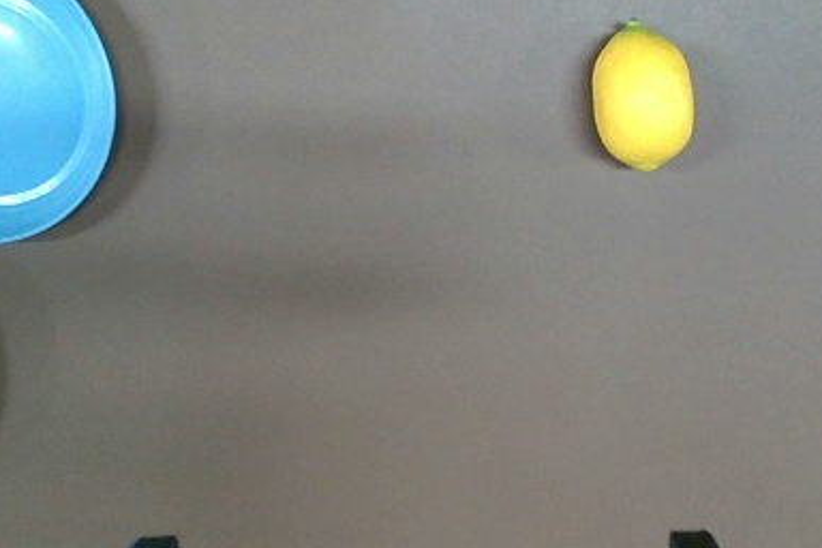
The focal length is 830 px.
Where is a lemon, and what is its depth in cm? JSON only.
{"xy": [641, 78], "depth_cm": 48.8}
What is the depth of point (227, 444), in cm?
60.6
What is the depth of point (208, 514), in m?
0.62
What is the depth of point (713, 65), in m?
0.54
